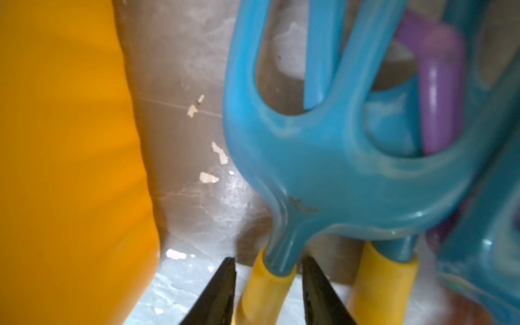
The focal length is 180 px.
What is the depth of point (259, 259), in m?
0.078
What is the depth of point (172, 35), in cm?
6.7
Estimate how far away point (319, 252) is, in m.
0.088
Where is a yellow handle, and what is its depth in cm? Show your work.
Location: (262, 298)
Edges: (246, 285), (284, 300)
Size in pixels = sqrt((284 - 246)**2 + (300 - 285)**2) = 41 px
True size ~ 1.7 cm
Distance = focal length * true size / size in pixels = 180 * 1.7 / 41 = 7.5 cm
